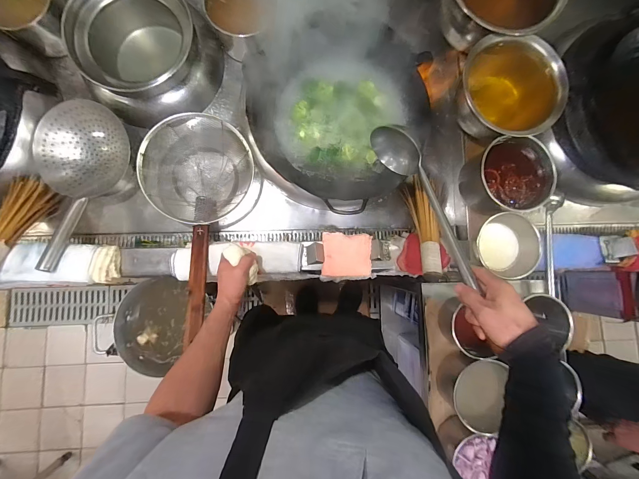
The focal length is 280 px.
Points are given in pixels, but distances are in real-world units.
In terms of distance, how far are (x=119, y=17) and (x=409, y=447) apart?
3.713ft

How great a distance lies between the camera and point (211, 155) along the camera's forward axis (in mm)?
812

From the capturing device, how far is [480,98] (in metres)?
0.83

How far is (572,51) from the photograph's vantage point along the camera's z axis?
2.525 ft

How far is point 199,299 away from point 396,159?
0.57 metres

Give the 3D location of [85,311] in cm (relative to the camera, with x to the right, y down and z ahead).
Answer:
(-123.2, 37.7, 146.7)

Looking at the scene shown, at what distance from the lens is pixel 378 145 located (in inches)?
25.54

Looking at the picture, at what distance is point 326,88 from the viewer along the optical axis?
0.72 metres

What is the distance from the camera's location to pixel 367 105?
29.27 inches

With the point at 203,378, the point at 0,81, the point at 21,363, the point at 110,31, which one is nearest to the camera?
the point at 203,378

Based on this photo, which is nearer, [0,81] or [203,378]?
[203,378]

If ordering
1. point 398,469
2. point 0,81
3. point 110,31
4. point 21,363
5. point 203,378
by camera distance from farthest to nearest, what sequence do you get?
point 21,363 > point 110,31 > point 0,81 > point 203,378 > point 398,469

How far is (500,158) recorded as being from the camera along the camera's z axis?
69.9 centimetres

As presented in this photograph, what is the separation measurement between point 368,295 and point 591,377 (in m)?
0.87

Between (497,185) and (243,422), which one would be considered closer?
(243,422)

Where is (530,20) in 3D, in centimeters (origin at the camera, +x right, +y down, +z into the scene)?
(59.1, -61.4, 78.2)

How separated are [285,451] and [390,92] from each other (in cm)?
78.8

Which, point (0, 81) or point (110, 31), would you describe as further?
point (110, 31)

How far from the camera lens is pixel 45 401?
1381mm

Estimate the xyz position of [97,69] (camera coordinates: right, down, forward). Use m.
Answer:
(-0.589, -0.450, 0.739)

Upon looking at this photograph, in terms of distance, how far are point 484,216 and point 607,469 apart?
1.31 m

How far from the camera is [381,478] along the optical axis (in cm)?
23.6

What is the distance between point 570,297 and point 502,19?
144.9 centimetres
